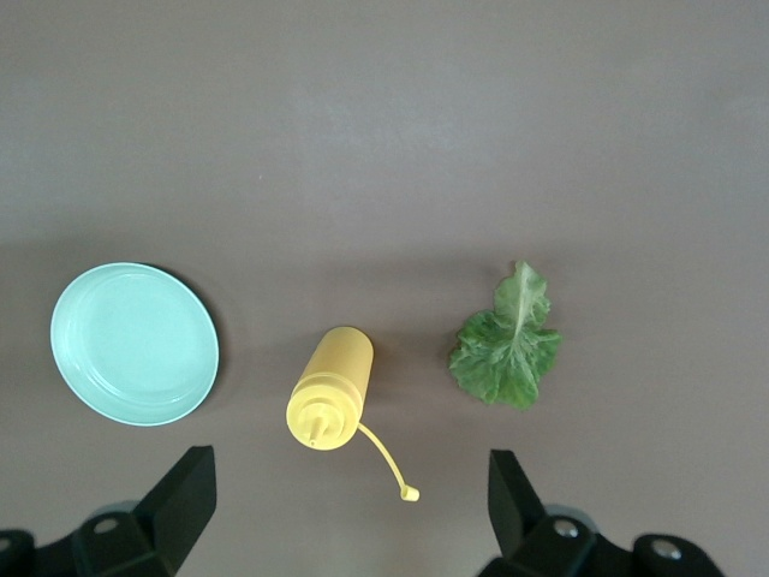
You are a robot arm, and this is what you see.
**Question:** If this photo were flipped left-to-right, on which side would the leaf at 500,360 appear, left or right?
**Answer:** Left.

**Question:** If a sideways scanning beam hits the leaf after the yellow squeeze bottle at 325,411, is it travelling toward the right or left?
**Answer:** Right.

